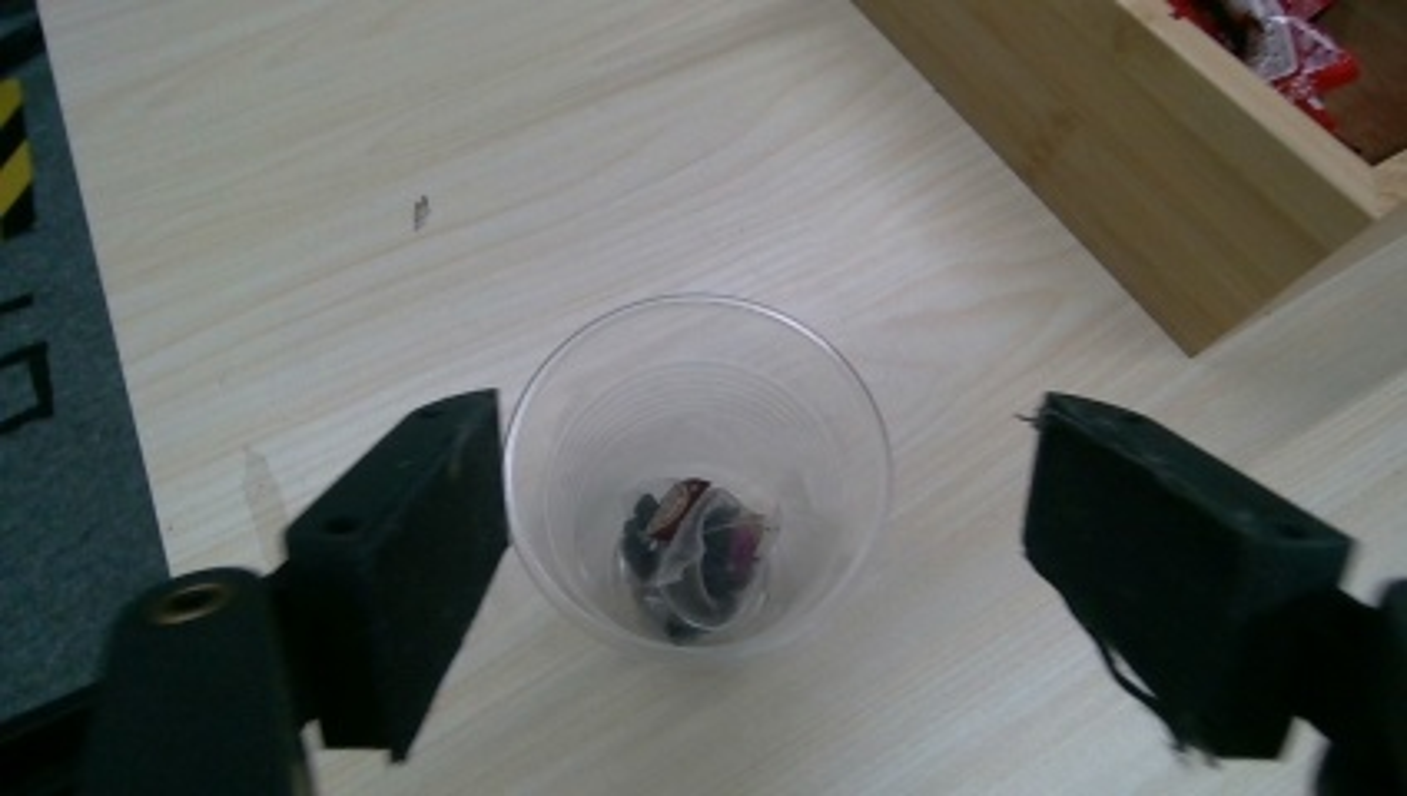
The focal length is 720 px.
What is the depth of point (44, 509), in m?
0.836
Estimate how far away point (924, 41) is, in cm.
29.4
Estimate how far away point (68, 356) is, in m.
0.918
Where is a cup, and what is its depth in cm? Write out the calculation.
Pixel: (695, 469)
Edges: (684, 293), (712, 647)
Apparent size = sqrt((712 - 684)^2 + (647 - 293)^2) = 355 px
Actual size: about 11.7 cm
Depth = focal length * actual size / apparent size = 720 * 11.7 / 355 = 23.7 cm
